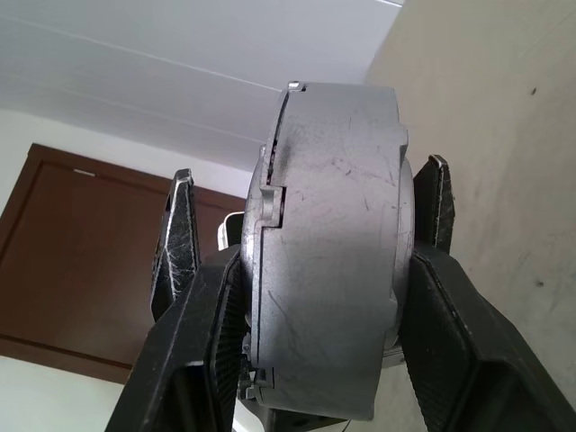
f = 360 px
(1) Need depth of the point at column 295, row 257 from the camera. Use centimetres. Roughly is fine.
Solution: 8 centimetres
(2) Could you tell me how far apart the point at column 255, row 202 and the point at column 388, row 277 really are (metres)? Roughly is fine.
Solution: 0.03 metres
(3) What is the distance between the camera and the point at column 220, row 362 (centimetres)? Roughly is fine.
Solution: 6 centimetres
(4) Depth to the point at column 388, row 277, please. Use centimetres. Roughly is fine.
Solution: 8 centimetres
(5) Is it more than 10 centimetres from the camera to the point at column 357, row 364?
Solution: no
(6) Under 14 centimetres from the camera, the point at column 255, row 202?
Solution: yes
